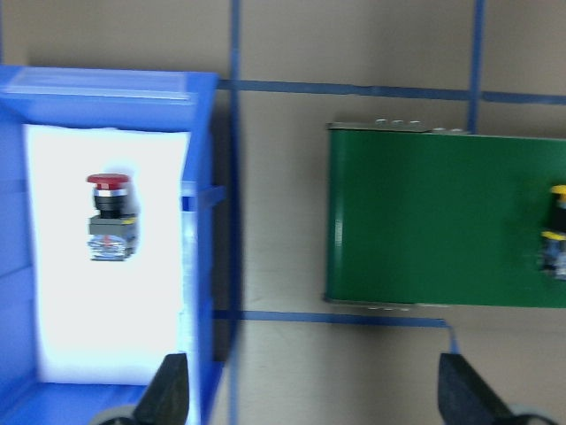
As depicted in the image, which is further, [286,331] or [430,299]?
[286,331]

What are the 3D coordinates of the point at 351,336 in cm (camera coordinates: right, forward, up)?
(7.1, 44.3, -13.1)

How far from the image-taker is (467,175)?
0.35 m

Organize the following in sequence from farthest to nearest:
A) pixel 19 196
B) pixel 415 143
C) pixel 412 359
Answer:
pixel 412 359 → pixel 19 196 → pixel 415 143

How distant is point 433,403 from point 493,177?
26.1 centimetres

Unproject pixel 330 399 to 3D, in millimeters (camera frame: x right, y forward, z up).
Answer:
(50, 453, -205)

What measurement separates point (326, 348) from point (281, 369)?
2.15 inches

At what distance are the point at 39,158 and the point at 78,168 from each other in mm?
39

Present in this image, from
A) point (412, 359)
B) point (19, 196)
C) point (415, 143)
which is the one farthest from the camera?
point (412, 359)

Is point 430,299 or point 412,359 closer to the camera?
point 430,299

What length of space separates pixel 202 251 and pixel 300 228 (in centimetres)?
10.6

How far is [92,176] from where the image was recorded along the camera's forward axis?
0.36 m

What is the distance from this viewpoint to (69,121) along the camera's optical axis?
1.279 ft

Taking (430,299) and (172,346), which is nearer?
(430,299)

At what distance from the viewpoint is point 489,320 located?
44.1 cm

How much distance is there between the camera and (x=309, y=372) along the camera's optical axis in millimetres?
448

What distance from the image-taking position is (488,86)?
1.340 ft

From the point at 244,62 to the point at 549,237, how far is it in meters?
0.32

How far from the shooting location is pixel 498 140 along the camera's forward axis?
0.35m

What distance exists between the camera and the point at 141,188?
39.9cm

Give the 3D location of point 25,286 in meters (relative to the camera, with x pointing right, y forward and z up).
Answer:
(-0.252, 0.397, -0.070)

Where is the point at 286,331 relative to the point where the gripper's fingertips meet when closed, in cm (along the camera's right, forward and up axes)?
(-1.1, 28.2, -6.9)

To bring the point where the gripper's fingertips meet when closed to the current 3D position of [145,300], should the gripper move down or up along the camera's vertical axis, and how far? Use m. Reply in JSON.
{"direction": "down", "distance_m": 0.029}

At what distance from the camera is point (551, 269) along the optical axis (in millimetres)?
360

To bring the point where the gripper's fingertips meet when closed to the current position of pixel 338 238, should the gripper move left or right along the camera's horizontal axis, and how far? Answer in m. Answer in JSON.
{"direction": "right", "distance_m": 0.034}

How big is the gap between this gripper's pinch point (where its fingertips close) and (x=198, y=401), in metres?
0.20

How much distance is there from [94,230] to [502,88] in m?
0.42
